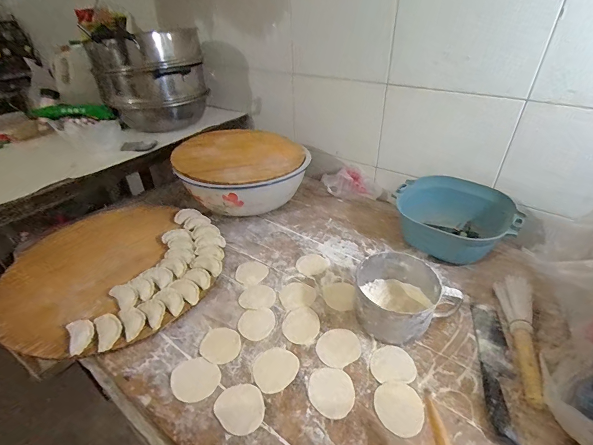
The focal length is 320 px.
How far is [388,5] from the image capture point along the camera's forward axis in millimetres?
980

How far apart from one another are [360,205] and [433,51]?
1.445 feet

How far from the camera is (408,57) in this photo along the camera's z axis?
0.84 metres

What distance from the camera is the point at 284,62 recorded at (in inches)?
40.87

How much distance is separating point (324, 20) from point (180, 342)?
1.02 m

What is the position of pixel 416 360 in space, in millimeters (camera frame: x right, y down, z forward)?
(199, 230, 527)

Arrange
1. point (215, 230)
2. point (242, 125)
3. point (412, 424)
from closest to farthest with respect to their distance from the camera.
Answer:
point (412, 424) < point (215, 230) < point (242, 125)

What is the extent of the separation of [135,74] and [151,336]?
0.72 metres

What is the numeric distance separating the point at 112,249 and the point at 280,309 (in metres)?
0.42

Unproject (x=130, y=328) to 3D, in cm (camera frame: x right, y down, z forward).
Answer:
(-28.8, 18.4, 55.1)

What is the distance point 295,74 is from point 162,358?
3.039 ft

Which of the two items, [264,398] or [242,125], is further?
[242,125]

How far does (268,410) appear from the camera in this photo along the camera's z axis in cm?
46.7

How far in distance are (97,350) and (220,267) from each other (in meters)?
0.26

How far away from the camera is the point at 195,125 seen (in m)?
1.17

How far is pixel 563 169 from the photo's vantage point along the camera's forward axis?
28.69 inches

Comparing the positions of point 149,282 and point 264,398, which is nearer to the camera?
point 264,398

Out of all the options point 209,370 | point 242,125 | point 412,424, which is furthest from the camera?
point 242,125

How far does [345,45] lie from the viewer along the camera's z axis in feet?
3.47

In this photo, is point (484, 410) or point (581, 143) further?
point (581, 143)

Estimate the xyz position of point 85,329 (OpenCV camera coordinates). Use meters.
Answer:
(-0.355, 0.180, 0.534)

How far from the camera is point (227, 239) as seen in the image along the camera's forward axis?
78.6 centimetres

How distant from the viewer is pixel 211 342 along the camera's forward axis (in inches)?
21.94
